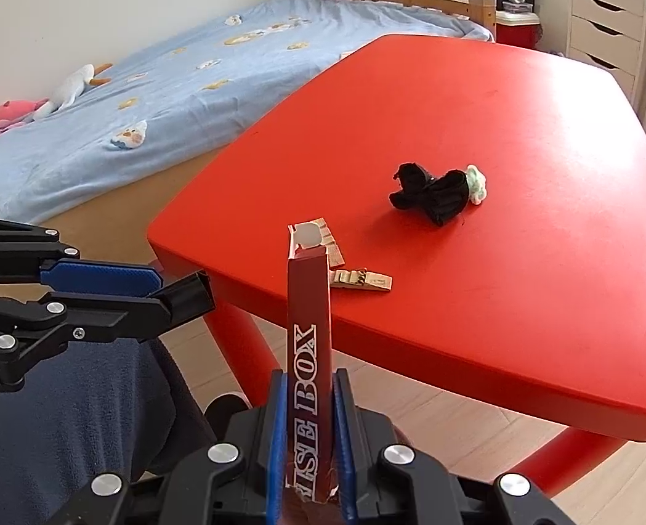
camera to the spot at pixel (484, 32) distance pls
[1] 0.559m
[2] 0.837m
2

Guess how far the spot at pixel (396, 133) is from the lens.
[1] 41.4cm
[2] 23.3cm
1

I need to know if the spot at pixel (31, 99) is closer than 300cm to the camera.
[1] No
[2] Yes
2

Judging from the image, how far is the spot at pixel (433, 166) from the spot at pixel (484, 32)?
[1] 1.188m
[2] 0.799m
2

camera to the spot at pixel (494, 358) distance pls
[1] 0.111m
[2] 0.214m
2

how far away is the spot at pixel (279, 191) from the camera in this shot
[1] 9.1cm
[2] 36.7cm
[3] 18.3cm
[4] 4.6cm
2

